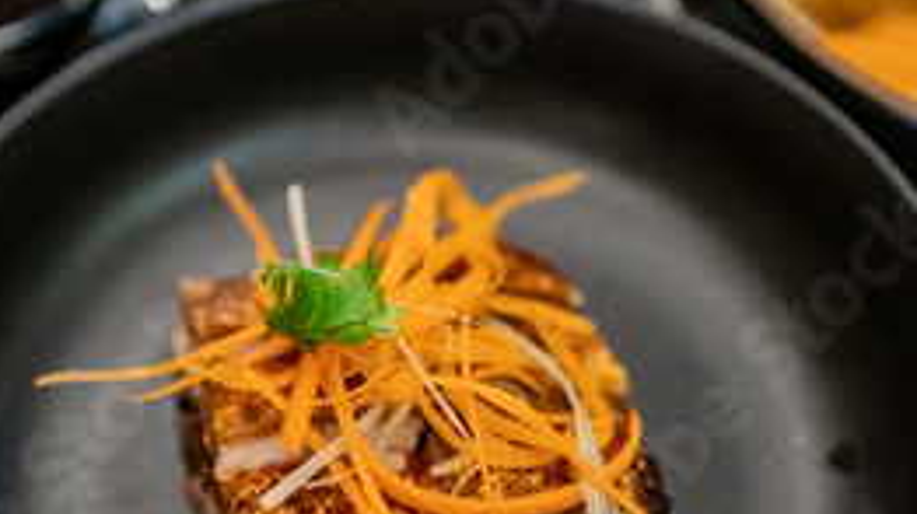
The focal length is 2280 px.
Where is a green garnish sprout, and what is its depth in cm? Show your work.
Position in the image: (330, 302)
Edge pixels: (264, 281), (400, 312)
Apparent size = √((400 − 264)² + (312 − 281)²) = 139 px
Physical size ≈ 2.7 cm
Depth = focal length × physical size ÷ apparent size = 2280 × 2.7 ÷ 139 = 44.3 cm
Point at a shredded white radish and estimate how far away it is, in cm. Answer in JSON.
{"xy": [589, 449], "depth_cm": 44.6}
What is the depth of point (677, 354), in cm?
49.4
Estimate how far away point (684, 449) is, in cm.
47.8
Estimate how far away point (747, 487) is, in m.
0.471
